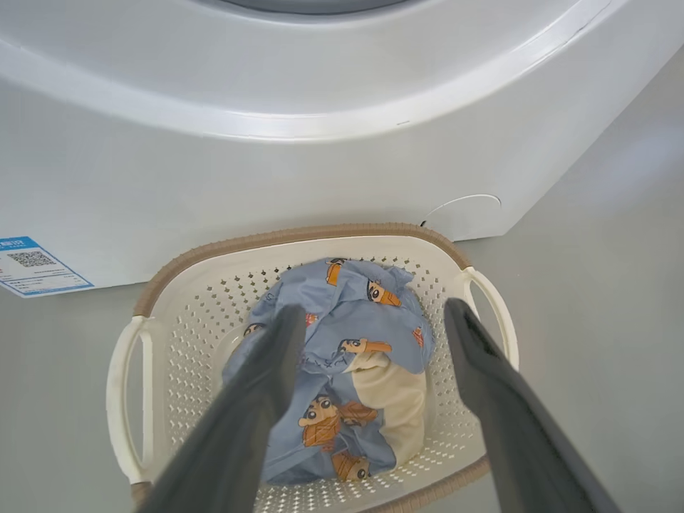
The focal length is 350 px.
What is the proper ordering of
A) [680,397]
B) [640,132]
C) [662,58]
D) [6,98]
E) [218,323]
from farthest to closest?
[640,132] → [680,397] → [218,323] → [662,58] → [6,98]

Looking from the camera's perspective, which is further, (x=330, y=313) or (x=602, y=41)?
(x=330, y=313)

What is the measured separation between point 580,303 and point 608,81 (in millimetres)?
323

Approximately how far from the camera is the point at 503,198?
14.26 inches

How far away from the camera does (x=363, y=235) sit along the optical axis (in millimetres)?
319

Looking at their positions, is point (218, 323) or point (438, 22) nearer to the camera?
point (438, 22)

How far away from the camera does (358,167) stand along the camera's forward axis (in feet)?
0.903

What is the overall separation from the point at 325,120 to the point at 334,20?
0.215 feet

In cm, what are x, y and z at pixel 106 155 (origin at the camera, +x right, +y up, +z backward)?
(-14.1, 6.1, -22.3)

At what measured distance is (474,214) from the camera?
0.384 m

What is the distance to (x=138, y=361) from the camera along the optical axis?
0.865ft

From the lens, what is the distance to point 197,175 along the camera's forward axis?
0.253 meters

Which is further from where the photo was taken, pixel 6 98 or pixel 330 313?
pixel 330 313

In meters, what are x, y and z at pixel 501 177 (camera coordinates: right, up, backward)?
(0.156, 0.077, -0.324)

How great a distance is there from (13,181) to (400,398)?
1.060 feet

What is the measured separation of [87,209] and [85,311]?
0.169 meters

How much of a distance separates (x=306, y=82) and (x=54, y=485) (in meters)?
0.387

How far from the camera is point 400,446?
311 millimetres

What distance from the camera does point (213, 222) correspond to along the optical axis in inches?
11.95

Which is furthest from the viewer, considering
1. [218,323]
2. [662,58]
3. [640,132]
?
[640,132]

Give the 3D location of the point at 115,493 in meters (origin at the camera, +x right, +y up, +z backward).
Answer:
(-0.192, -0.202, -0.317)

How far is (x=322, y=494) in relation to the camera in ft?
0.892

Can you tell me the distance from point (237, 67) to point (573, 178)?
0.590 metres
